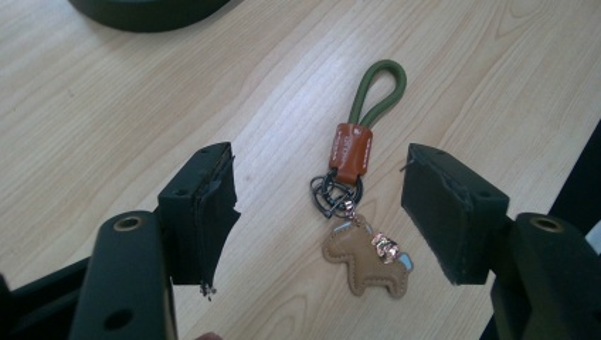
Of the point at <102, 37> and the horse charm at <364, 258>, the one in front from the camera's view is the horse charm at <364, 258>.
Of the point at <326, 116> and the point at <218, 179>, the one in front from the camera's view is the point at <218, 179>.
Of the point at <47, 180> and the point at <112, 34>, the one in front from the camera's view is the point at <47, 180>.
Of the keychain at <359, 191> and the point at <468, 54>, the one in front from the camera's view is the keychain at <359, 191>.
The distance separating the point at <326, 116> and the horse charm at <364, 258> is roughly 4 inches.
